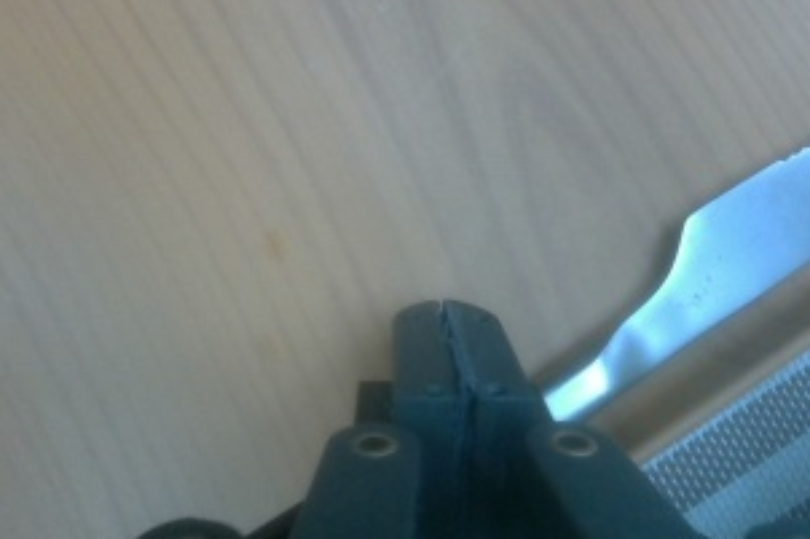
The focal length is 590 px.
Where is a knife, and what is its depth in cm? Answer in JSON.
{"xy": [781, 218], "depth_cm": 12.3}
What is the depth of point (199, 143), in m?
0.115
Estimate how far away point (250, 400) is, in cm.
11.3
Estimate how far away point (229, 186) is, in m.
0.115
